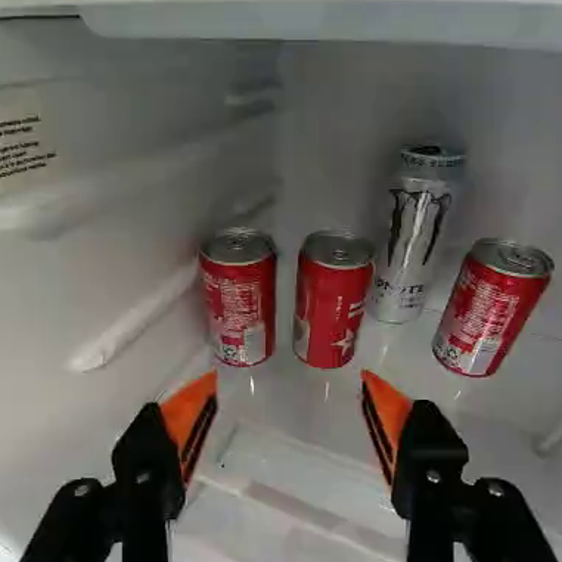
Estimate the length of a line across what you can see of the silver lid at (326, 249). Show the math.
Actual size ≈ 5.2 cm
Edge pixels: (301, 249), (372, 249)
Size in the image = 372 − 301 = 71 px
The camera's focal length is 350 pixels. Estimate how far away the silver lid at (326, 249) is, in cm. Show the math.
Depth = focal length × actual size ÷ size in the image = 350 × 5.2 ÷ 71 = 25.6 cm
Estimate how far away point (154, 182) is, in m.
0.214
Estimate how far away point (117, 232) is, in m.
0.199
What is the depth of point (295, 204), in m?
0.382
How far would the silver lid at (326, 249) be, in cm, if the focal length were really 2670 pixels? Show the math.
Depth = focal length × actual size ÷ size in the image = 2670 × 5.2 ÷ 71 = 195.5 cm
